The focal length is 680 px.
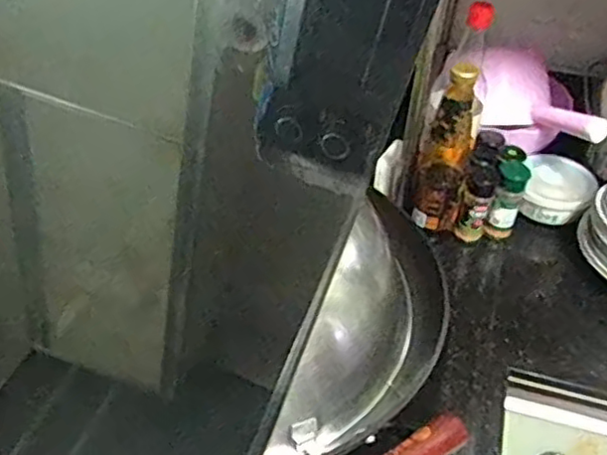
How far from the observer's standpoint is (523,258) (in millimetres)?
959

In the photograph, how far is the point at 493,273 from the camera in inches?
36.47

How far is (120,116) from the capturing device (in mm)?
1096

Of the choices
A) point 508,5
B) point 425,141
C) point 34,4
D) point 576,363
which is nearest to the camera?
point 576,363

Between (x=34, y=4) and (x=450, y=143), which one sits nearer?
(x=450, y=143)

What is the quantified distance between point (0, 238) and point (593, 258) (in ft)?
3.453

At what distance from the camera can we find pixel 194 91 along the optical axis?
100.7 centimetres

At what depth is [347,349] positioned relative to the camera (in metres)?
0.631

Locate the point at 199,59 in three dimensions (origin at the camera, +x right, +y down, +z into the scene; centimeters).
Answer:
(-14.7, -23.7, 96.5)

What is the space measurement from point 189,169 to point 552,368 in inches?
24.57

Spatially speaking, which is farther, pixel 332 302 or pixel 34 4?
pixel 34 4

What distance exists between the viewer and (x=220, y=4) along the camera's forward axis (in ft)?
2.917

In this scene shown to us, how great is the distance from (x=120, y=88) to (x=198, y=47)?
176 millimetres

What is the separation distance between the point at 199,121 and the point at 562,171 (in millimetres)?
545

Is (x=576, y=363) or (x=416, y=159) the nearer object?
(x=576, y=363)

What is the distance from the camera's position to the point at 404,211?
0.919m

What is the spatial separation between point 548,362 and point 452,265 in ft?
0.584

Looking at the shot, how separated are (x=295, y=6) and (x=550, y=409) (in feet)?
1.846

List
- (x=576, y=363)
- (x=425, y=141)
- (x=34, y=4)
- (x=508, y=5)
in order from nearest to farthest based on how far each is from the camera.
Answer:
1. (x=576, y=363)
2. (x=425, y=141)
3. (x=34, y=4)
4. (x=508, y=5)

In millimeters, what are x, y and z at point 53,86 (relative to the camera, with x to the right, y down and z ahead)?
(-404, -226, 1098)

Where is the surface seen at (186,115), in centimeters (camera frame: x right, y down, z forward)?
(-17.9, -17.0, 104.0)

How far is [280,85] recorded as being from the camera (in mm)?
863

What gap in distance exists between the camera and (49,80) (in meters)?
1.091
